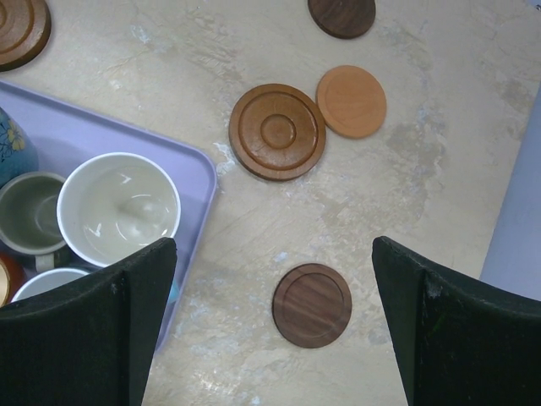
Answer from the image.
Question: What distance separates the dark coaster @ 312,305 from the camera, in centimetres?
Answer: 35.9 centimetres

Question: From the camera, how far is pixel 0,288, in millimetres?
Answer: 252 millimetres

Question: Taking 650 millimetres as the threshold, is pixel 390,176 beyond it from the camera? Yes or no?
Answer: no

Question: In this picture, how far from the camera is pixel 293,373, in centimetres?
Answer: 35.2 centimetres

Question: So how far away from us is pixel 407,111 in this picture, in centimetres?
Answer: 41.9 centimetres

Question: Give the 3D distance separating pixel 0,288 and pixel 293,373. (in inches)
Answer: 10.9 inches

